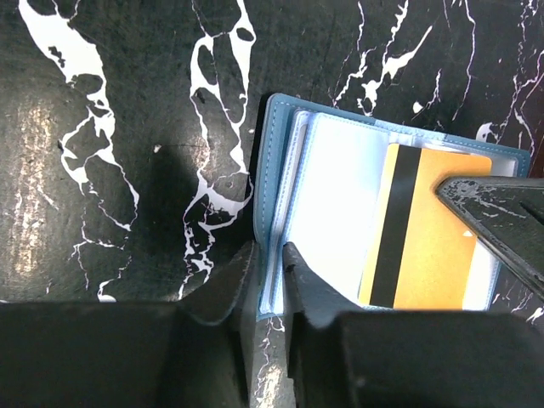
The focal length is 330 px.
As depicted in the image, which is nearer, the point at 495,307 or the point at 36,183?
the point at 36,183

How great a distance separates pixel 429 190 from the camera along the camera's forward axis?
0.17 metres

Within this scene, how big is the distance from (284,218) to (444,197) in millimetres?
82

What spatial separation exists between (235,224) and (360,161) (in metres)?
0.07

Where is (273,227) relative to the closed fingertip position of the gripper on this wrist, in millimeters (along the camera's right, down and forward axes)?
(2, -10, 2)

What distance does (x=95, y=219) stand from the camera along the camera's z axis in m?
0.13

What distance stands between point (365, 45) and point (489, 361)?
0.15 metres

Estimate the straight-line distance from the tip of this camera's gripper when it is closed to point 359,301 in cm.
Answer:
6.1

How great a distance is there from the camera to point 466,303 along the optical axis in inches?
6.79

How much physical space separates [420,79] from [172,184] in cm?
13.4

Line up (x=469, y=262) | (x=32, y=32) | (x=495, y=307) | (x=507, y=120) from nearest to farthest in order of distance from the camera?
(x=32, y=32) → (x=469, y=262) → (x=507, y=120) → (x=495, y=307)

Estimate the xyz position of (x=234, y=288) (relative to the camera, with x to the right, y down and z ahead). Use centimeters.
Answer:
(-1.1, 2.2, 9.1)

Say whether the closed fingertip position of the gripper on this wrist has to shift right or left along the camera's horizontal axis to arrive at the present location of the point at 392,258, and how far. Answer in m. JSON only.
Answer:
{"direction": "right", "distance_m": 0.064}

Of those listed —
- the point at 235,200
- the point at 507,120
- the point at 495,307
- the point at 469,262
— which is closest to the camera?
the point at 235,200

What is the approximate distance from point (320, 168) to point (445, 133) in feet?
0.28

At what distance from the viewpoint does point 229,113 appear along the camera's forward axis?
0.448 ft

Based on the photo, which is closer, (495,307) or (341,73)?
(341,73)

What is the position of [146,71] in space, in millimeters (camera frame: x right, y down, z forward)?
(-47, -50, 121)

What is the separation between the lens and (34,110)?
111 millimetres

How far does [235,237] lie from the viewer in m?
0.15

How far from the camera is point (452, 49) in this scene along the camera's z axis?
0.564 feet

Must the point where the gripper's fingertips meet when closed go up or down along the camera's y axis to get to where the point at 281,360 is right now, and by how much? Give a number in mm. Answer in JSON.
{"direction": "down", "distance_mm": 64}

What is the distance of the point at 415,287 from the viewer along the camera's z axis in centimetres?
17.1

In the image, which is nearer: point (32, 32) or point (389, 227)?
point (32, 32)

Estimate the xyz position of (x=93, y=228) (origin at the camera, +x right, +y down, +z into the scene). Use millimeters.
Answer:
(-69, 8, 127)

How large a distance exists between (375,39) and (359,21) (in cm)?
1.2

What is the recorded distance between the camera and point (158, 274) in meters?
0.14
